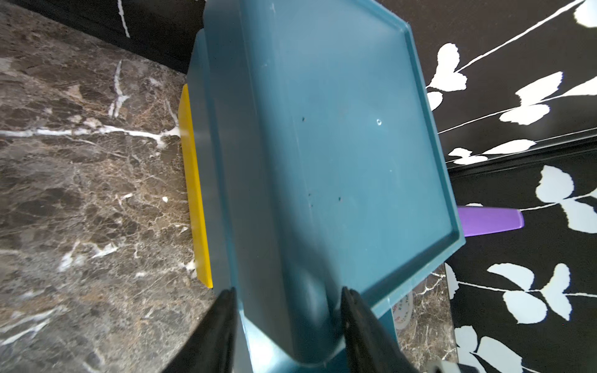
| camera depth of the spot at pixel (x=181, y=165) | 277 millimeters. |
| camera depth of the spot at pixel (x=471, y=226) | 500 millimeters. |
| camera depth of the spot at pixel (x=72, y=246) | 207 millimeters. |
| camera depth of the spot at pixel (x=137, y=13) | 259 millimeters. |
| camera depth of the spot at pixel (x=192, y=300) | 255 millimeters. |
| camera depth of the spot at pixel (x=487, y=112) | 423 millimeters. |
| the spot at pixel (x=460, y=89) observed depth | 363 millimeters. |
